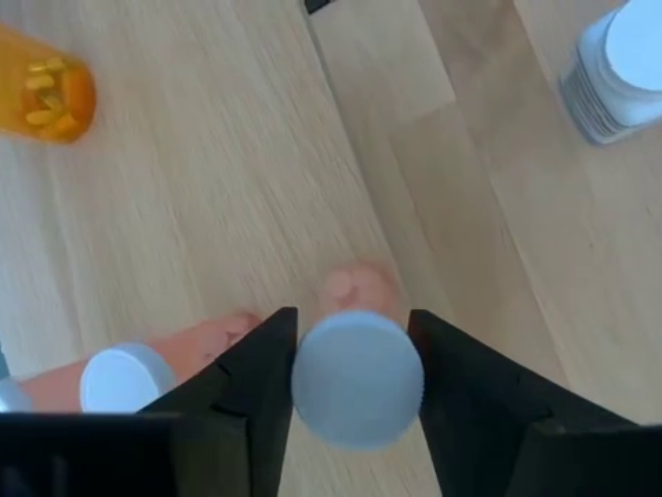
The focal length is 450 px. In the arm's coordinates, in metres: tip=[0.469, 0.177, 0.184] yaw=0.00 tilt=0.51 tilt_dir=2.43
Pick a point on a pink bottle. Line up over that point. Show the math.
Pink bottle: at (355, 372)
Going straight down, the gripper lands at: (355, 330)
Gap right in the image ≈ 0.006 m
Gap up in the image ≈ -0.005 m
Image right, in the arm's axes = (cos(yaw), sin(yaw)) = (cos(0.00), sin(0.00)) = (1.000, 0.000)
Image up, in the arm's axes = (-sin(yaw), cos(yaw)) = (0.000, 1.000)
Move = gap right · image right + gap up · image up = 0.006 · (1.000, 0.000) + (-0.005) · (0.000, 1.000) = (0.006, -0.005) m
New position = tip + move = (0.469, 0.177) + (0.006, -0.005) = (0.475, 0.172) m
Distance to move = √(0.006² + (-0.005)²) = 0.008 m
Already lined up (within 0.02 m)? 0.008 < 0.02, so yes
